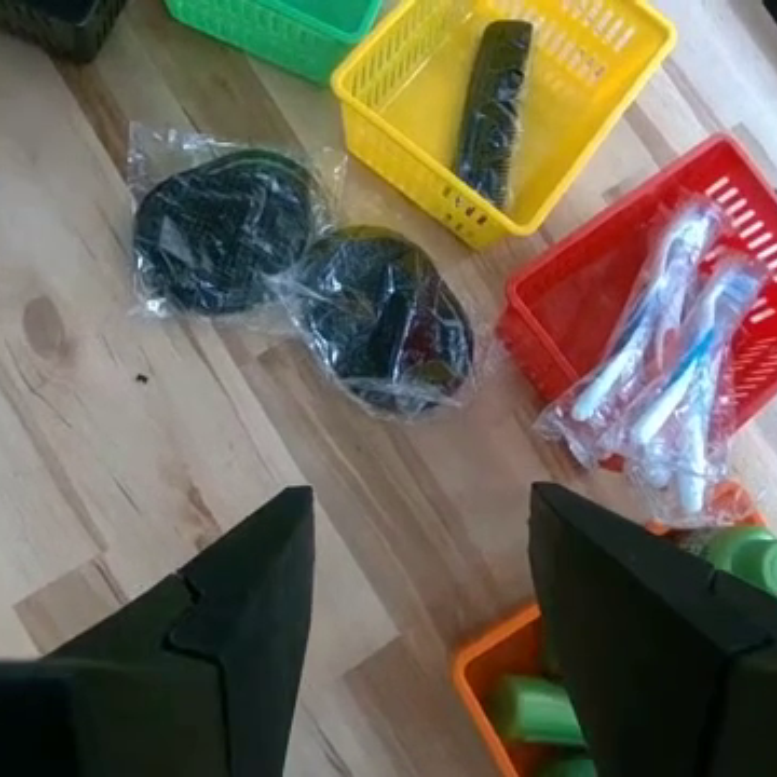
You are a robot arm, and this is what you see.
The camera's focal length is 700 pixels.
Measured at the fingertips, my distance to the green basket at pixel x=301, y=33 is 285mm.
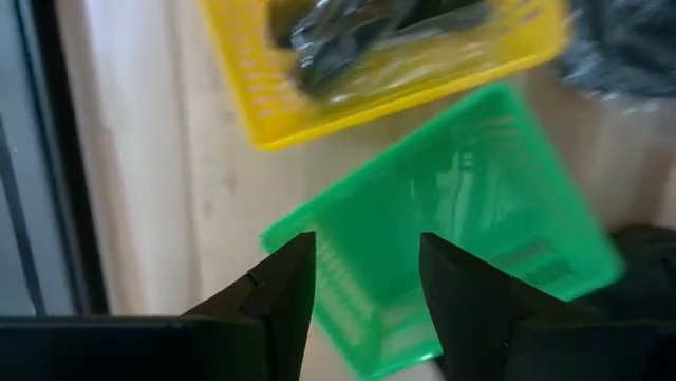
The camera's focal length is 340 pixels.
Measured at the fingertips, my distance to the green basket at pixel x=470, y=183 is 132mm.
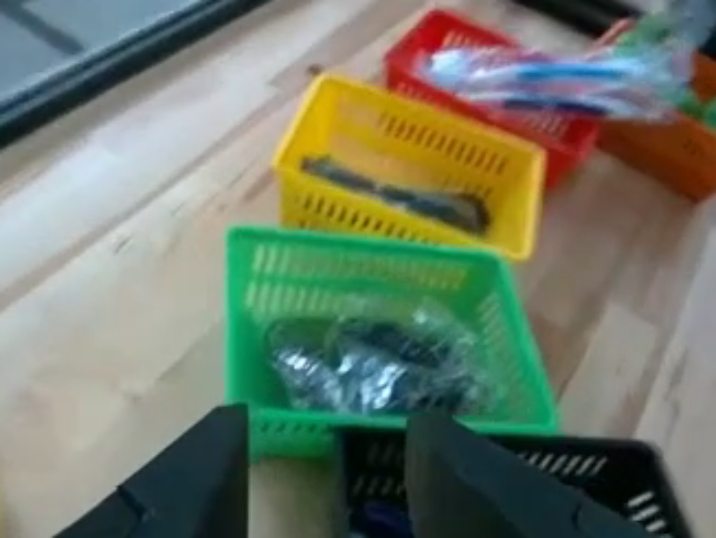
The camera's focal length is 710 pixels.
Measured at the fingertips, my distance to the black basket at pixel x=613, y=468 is 272mm.
